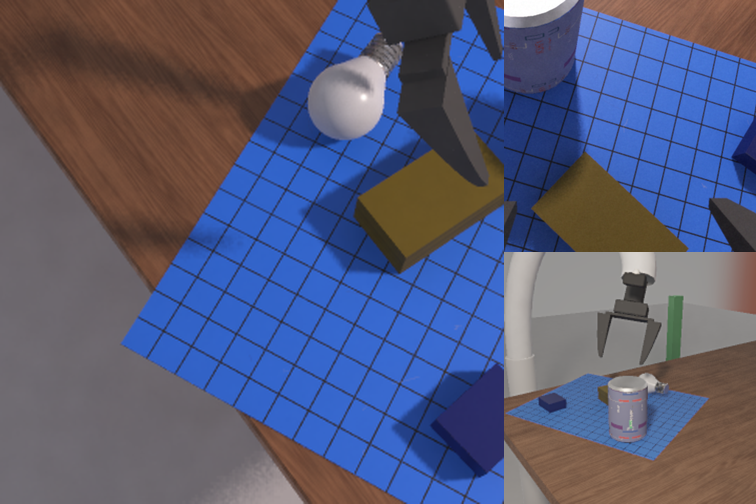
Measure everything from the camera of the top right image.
Q1. Now find how far the point at (546, 150) is from the block at (610, 229). Answer in centimeters.
A1. 7.8 centimeters

Q2. distance camera the block at (610, 229)
Answer in centimeters.
A2. 23.0 centimeters

Q3. Tell me which of the point at (658, 32) and the point at (546, 150) is more distant from the lens.
A3. the point at (658, 32)

Q4. Any idea how far the point at (576, 26) is from the can at (521, 13)? Answer in centimeters.
A4. 4.9 centimeters

